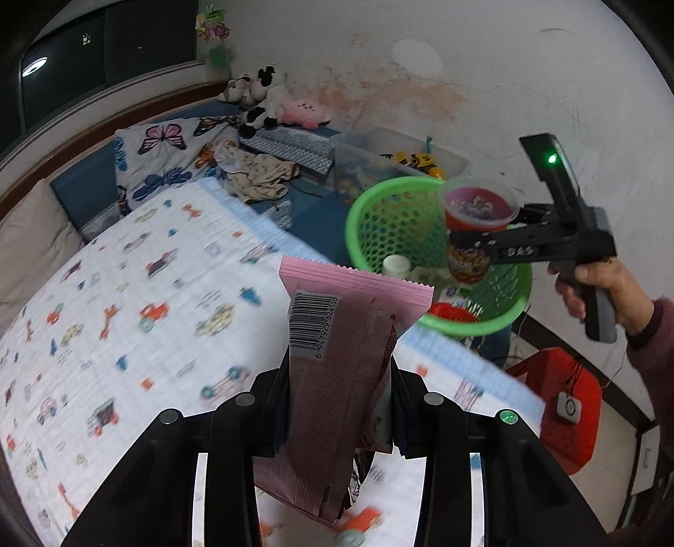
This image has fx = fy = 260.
Input: I'd like the distance from the camera to the pink foil snack wrapper @ (337,337). [centimetres] Leave out the unit.
Output: 10
Input: What's the camera depth reading for the point at (229,306)? [centimetres] Leave out the unit.
Output: 26
Input: If I'm looking through this camera, how far away is the point at (412,432)? [centimetres] Leave out the unit.
Output: 7
Input: Report the depth value at the point at (399,395). [centimetres] Leave out the unit.
Output: 8
Input: 20 centimeters: is the point at (176,218) farther than that from the camera?
Output: Yes.
Input: the depth at the point at (271,396)? [centimetres] Leave out the unit.
Output: 8
